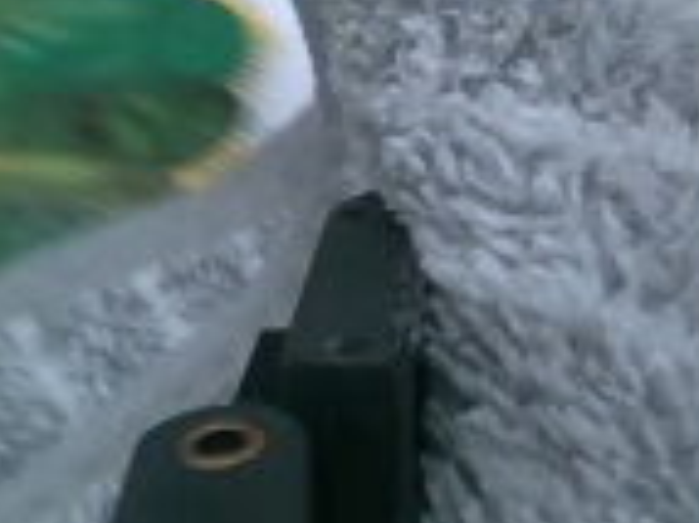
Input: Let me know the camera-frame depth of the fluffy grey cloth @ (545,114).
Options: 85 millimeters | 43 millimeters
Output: 85 millimeters
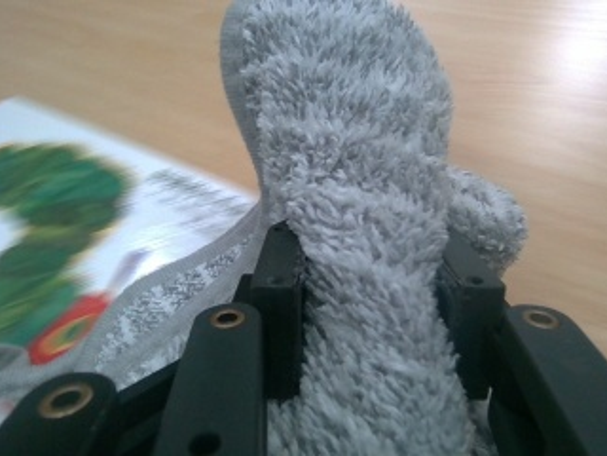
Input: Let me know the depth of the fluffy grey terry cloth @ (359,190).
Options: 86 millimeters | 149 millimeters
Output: 86 millimeters
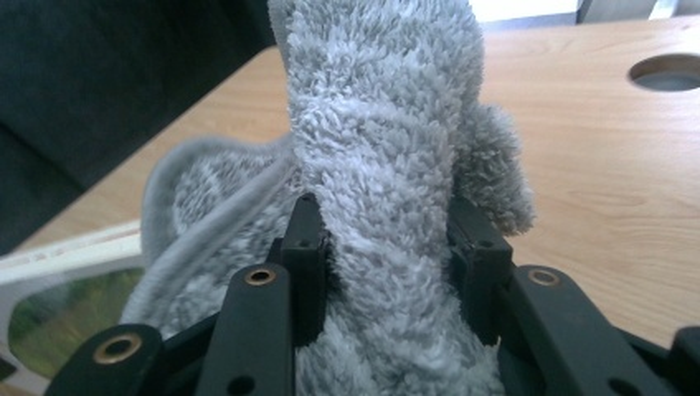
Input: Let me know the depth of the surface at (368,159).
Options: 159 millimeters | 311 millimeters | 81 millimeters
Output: 81 millimeters
